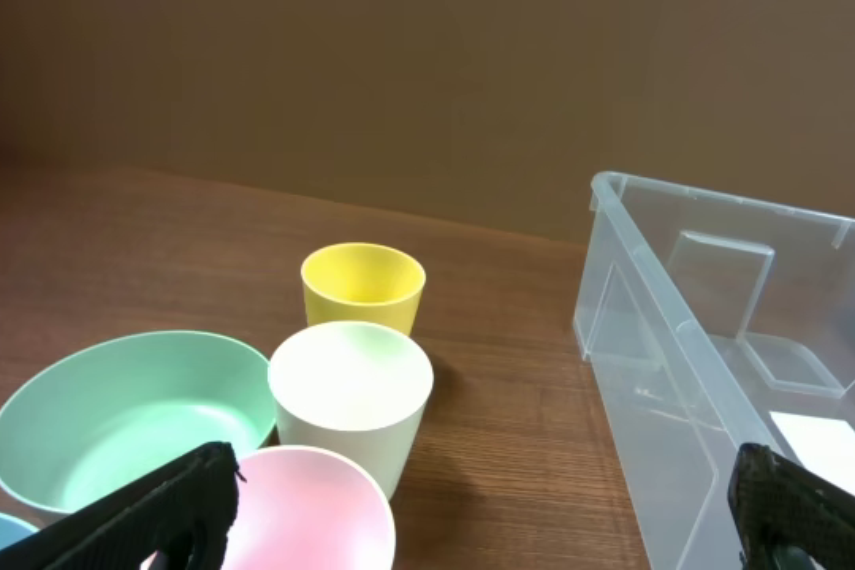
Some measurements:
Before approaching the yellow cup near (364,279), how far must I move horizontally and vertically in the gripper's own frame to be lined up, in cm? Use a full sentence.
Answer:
Aligning the claw with the yellow cup near (364,279) in the end effector's frame takes 8.5 cm left and 8.2 cm down.
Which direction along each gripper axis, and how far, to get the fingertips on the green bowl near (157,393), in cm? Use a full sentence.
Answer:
Measured from the fingertips in the tool frame, the green bowl near (157,393) lies 19.3 cm left, 11.5 cm down and 16.9 cm forward.
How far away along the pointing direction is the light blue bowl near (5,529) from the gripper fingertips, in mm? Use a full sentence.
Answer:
The approach depth from the fingertips to the light blue bowl near (5,529) is about 59 mm.
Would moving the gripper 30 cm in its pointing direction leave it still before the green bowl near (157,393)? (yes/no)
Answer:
no
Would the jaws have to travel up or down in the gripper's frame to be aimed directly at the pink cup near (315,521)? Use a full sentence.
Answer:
In the gripper frame, the vertical direction toward the pink cup near (315,521) is down.
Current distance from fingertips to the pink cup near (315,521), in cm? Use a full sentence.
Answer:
Measured at the fingertips, my distance to the pink cup near (315,521) is 14.8 cm.
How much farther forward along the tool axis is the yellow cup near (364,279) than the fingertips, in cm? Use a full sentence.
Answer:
Along the tool axis, the yellow cup near (364,279) sits beyond the tool tip by 25.4 cm.
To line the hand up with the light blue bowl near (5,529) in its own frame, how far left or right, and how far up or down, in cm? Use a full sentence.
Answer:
In the gripper frame, pointing the fingers straight at the light blue bowl near (5,529) calls for a shift of 17.8 cm left and 9.2 cm down.
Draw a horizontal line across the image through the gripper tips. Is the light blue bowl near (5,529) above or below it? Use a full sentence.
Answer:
The light blue bowl near (5,529) appears below the gripper tips in the image.
